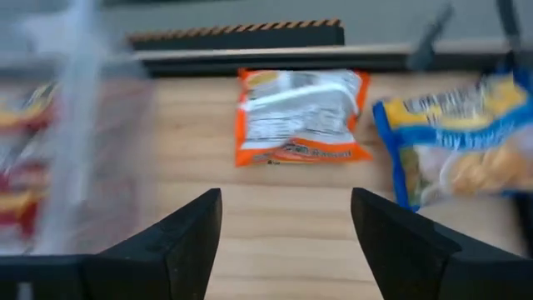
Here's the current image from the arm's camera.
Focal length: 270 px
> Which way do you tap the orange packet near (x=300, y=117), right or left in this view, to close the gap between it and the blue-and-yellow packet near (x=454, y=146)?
right
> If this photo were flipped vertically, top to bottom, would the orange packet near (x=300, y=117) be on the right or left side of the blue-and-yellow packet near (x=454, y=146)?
left
